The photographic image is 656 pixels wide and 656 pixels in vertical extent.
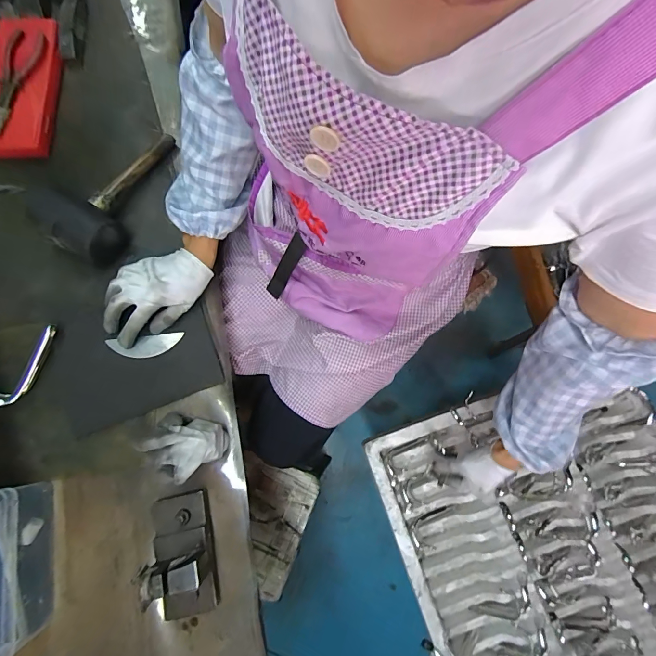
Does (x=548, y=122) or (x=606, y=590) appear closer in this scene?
(x=548, y=122)

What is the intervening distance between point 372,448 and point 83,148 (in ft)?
2.465

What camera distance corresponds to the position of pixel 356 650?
3.698 ft

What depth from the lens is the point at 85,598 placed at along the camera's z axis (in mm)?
437

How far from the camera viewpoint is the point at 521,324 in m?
1.211

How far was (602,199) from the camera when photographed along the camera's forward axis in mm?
205

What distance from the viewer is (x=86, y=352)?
51.7 cm

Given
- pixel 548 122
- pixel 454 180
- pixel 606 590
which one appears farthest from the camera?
pixel 606 590

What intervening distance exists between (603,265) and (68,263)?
0.668 metres

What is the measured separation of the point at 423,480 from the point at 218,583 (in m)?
0.421

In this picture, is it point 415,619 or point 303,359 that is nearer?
point 303,359

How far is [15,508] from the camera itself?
409mm

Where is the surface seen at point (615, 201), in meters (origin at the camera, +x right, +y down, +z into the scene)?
(0.160, -0.070, 0.201)

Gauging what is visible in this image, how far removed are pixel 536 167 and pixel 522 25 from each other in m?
0.067

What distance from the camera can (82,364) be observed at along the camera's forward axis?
51.5cm

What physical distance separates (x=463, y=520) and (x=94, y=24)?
1.190m

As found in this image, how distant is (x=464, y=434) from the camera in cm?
70.6

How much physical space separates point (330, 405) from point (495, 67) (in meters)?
0.479

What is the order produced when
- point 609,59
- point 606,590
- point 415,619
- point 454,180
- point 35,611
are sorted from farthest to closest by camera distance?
1. point 415,619
2. point 606,590
3. point 35,611
4. point 454,180
5. point 609,59

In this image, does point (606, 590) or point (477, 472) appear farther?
point (606, 590)

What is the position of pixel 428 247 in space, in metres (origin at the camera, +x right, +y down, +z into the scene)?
(0.076, -0.061, 0.272)

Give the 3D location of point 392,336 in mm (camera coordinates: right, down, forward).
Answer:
(98, 13, 548)

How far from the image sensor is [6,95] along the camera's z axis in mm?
577
